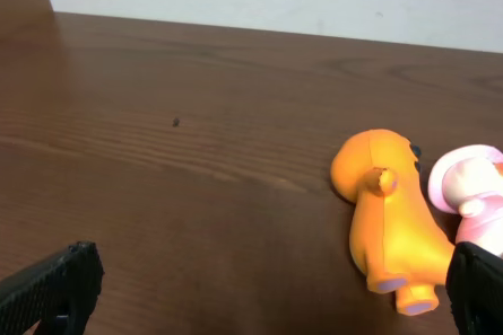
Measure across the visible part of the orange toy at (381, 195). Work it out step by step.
True span ~ 13.3 cm
Opposite edges: (359, 133), (424, 311)
Span in pixels = sqrt((424 - 359)**2 + (311 - 133)**2) = 189 px
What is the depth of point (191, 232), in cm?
29.0
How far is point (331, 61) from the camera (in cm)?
52.9
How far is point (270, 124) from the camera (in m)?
0.406
